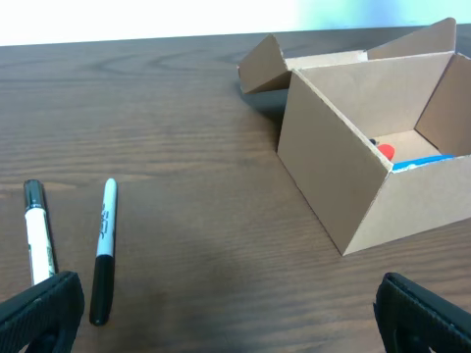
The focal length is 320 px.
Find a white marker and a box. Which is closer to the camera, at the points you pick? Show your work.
White marker: pixel (40, 248), depth ~ 23.9 cm
Box: pixel (265, 69), depth ~ 32.5 cm
Compare the depths: 23.9 < 32.5
Closer to the camera: white marker
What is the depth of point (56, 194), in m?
0.297
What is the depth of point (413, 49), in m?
0.370
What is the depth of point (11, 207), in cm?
28.4
